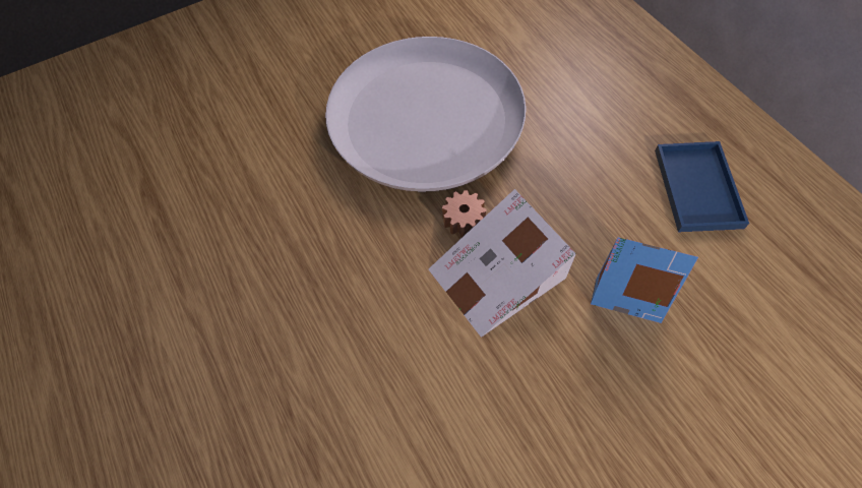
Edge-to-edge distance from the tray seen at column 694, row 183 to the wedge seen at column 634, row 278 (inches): 3.5 inches
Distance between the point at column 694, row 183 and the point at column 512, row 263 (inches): 10.3 inches
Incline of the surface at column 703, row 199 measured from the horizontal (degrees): 0°
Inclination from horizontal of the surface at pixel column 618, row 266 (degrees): 73°
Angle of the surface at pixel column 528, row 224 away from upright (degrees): 64°
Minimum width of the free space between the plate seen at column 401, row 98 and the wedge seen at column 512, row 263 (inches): 2.1 inches
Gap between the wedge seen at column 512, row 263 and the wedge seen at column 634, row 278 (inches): 1.2 inches
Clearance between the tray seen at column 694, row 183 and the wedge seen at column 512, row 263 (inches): 5.8 inches
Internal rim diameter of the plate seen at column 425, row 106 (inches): 9.9 inches
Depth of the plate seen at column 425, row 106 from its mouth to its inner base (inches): 0.9 inches
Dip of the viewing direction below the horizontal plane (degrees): 61°
